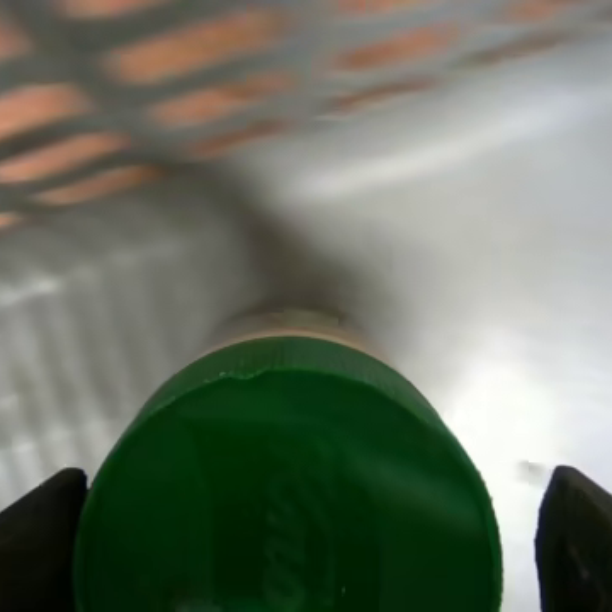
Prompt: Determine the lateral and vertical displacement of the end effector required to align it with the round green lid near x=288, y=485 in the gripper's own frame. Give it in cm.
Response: Right: 0.1 cm / up: 1.7 cm.

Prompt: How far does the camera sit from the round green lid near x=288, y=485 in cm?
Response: 7.5 cm.

